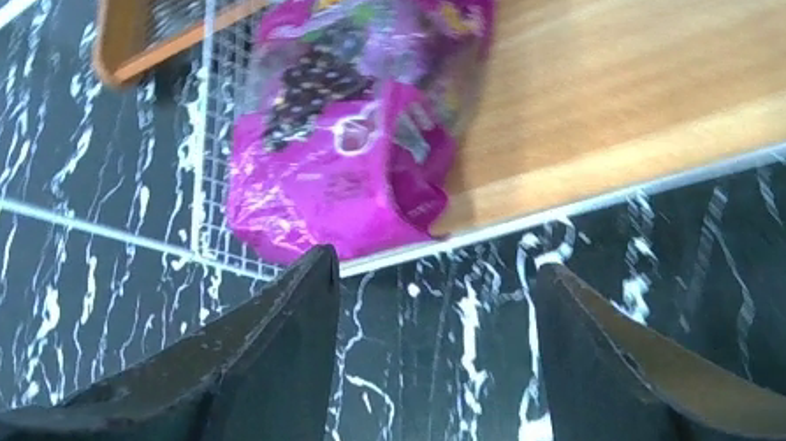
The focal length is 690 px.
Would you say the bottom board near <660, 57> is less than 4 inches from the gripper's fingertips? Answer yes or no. No.
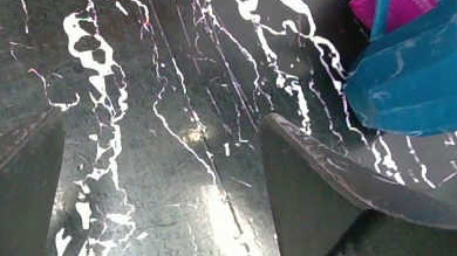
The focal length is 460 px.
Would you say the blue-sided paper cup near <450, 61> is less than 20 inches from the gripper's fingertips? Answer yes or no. Yes.
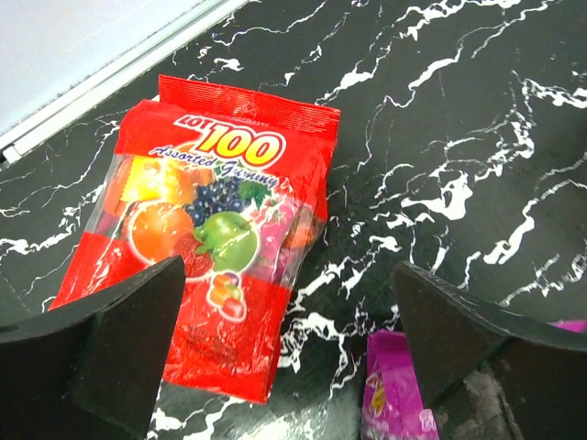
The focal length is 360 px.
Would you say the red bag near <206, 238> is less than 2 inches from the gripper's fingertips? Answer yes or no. No.
